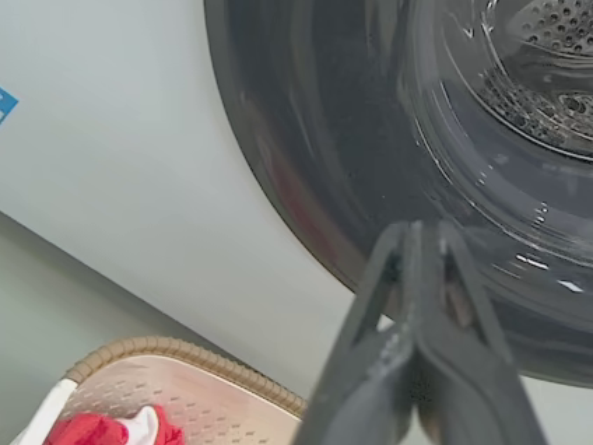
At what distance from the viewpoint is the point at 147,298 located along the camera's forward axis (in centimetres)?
60.7

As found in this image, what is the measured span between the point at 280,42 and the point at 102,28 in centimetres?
12.4

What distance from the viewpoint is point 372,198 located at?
1.388ft

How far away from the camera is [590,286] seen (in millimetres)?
446

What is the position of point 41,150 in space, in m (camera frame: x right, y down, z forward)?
(-0.178, -0.051, 0.520)

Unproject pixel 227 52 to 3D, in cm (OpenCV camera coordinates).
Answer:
(-3.6, -9.2, 38.0)

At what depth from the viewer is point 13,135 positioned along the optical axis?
1.695 ft

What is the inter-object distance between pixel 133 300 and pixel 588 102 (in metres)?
0.406

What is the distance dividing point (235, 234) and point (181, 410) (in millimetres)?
133

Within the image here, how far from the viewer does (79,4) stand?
42.1 centimetres

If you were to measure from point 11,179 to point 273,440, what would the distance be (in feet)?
0.912

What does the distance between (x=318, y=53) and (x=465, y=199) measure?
5.36 inches

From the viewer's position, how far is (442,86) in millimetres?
407

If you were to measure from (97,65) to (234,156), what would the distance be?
100 mm

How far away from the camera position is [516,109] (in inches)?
16.66

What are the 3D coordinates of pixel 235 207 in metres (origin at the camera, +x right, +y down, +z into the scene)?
(-0.041, -0.011, 0.502)

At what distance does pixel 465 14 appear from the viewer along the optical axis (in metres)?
0.388

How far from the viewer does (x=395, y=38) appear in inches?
14.99
